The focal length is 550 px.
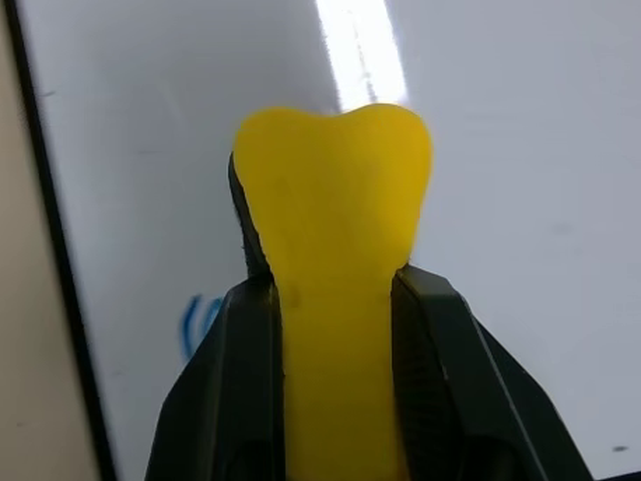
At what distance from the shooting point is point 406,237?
95 millimetres

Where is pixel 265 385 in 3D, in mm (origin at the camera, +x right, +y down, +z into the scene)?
(-7, 18, 67)

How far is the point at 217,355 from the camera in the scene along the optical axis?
0.071 metres

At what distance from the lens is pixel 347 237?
92mm

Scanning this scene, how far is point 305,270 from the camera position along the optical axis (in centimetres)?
9.1

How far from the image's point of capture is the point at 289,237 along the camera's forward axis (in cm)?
9.1

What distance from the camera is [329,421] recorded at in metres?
0.087

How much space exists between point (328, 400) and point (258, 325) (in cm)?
2.1

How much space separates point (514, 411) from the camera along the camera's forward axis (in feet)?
0.218

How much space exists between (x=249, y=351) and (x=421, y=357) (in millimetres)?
23

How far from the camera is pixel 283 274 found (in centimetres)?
9.1

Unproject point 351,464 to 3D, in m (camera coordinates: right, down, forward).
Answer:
(0.005, 0.035, 0.087)

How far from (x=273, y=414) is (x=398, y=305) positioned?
0.032 metres

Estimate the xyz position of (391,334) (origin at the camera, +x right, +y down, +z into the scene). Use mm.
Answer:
(11, 16, 92)

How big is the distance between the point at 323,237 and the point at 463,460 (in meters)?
0.041

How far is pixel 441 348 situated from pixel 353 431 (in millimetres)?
25

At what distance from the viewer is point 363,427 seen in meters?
0.088

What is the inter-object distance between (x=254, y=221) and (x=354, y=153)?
21mm
